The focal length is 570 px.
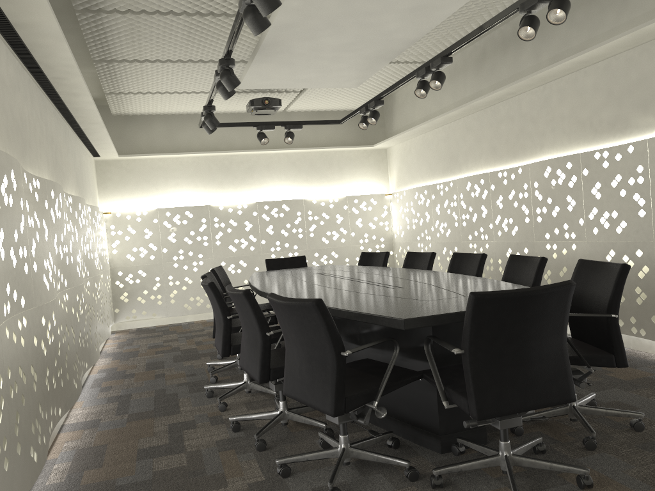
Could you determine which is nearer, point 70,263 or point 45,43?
point 45,43

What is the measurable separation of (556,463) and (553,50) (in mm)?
3439

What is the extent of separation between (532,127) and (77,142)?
404cm

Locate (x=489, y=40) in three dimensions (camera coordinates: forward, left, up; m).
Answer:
(5.24, -1.49, 1.89)

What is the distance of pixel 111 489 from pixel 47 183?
1712 millimetres

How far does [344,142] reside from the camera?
24.8ft

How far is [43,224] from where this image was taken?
2.97 m

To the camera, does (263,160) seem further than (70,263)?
Yes

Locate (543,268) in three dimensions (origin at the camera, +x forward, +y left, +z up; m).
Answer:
(3.12, -1.19, -0.12)

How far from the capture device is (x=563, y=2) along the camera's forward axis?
8.61ft

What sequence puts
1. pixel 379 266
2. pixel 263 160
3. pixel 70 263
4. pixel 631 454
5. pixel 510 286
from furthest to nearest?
pixel 263 160
pixel 379 266
pixel 70 263
pixel 510 286
pixel 631 454

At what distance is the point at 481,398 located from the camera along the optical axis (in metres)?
1.95

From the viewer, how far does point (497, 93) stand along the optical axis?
474 centimetres

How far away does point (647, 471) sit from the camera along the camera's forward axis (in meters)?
2.13

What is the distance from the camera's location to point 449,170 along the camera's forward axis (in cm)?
614

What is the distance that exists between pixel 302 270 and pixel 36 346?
2.73 m

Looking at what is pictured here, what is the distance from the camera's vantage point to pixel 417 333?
8.23ft

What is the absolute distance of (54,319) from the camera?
115 inches

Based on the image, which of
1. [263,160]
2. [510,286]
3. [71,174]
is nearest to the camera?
[510,286]

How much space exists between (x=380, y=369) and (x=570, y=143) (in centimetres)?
285

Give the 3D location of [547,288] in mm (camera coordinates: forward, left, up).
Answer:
(1950, -755, -146)

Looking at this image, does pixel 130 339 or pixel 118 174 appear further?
pixel 118 174

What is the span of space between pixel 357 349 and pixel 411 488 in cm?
57
